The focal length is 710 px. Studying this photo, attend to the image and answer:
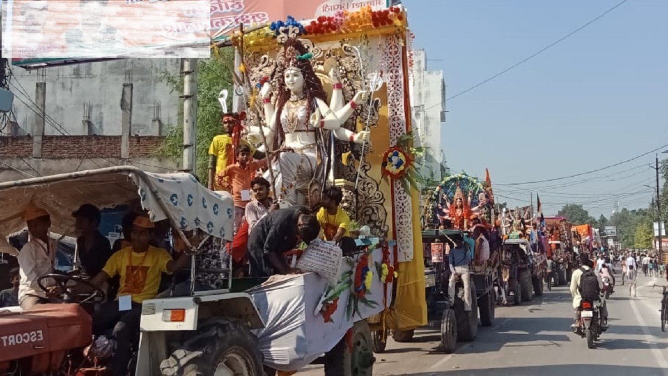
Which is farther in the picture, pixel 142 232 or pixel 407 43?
pixel 407 43

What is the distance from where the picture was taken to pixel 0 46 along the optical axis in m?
19.1

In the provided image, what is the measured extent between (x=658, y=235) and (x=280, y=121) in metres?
41.6

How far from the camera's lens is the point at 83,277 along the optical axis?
6285mm

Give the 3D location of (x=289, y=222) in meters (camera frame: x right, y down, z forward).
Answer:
(-0.43, 0.33, 6.85)

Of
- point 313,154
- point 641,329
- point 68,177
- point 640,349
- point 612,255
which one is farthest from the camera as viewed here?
point 612,255

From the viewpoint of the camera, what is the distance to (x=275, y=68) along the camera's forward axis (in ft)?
34.7

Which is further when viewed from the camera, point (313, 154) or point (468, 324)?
point (468, 324)

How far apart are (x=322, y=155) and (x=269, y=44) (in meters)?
2.34

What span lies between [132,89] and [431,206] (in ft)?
69.9

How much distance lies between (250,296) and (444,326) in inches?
264

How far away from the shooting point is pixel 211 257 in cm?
569

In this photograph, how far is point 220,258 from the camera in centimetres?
575

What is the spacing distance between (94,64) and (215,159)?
27937 millimetres

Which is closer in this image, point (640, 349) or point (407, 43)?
point (407, 43)

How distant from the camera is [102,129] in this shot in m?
35.0

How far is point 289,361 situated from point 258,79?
6036 millimetres

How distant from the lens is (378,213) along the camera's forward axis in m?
10.1

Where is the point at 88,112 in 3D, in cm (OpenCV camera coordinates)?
(-1217, -374, 3509)

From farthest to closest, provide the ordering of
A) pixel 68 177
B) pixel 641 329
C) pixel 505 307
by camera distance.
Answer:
pixel 505 307, pixel 641 329, pixel 68 177

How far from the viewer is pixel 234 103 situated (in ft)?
37.6

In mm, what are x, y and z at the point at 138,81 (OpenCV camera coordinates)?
(-9674, -5270, 34969)

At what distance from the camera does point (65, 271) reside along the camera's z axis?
6.83 m
